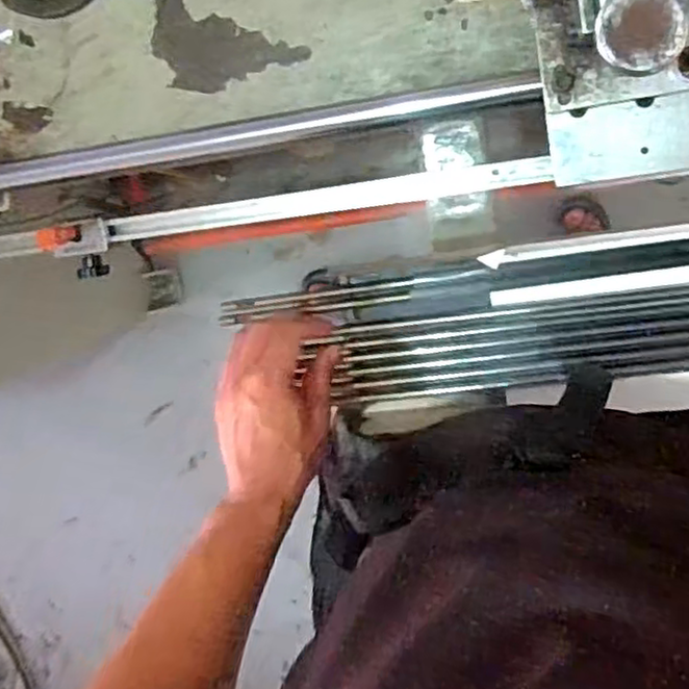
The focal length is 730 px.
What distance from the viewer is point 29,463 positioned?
5.643 feet

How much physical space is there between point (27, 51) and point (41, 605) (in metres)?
1.383

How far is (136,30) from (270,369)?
37.4cm

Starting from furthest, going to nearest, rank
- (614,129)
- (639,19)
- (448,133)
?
(448,133) → (614,129) → (639,19)

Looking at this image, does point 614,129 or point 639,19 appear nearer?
point 639,19

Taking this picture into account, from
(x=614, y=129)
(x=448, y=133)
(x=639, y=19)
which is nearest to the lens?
(x=639, y=19)

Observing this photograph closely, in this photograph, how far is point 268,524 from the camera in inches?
20.68

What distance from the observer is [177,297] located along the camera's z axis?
1.516 m

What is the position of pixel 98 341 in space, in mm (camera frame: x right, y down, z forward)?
(-463, -19, 1481)

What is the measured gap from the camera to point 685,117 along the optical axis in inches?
19.72

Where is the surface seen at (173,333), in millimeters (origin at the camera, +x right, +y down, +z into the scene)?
(-344, -36, 1569)

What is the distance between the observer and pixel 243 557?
1.677 feet

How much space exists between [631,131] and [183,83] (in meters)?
0.419

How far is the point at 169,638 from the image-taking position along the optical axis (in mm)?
472

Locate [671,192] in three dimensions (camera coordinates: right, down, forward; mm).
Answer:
(587, -274, 1217)

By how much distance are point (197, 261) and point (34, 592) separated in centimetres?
83.9

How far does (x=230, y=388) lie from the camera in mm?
556

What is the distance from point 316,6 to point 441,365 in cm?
34.5

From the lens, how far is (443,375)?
24.11 inches

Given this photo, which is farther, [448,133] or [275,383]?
[448,133]

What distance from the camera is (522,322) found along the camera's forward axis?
59.2cm

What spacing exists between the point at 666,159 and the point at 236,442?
0.381 meters
